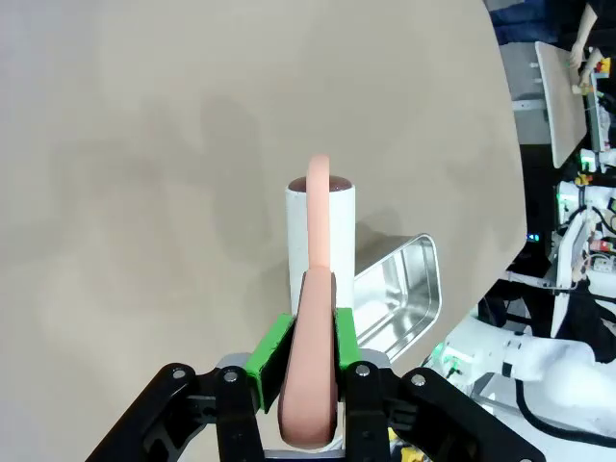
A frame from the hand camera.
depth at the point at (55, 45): 196 millimeters
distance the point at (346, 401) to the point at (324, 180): 117 millimeters
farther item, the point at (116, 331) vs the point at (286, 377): The point at (116, 331)
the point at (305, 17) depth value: 331 millimeters
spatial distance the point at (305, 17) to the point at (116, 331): 362 millimeters
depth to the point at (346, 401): 93 millimeters
